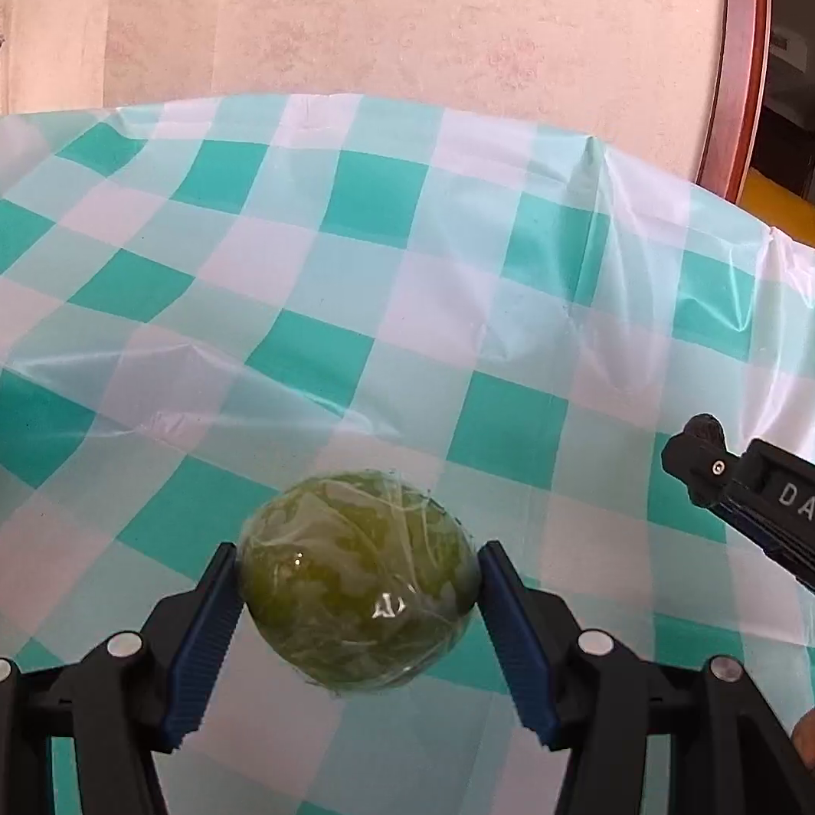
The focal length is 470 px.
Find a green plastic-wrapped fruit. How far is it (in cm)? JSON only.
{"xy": [358, 572], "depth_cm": 9.4}
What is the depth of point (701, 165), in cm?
41.5
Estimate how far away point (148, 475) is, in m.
0.20
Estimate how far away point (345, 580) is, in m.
0.09
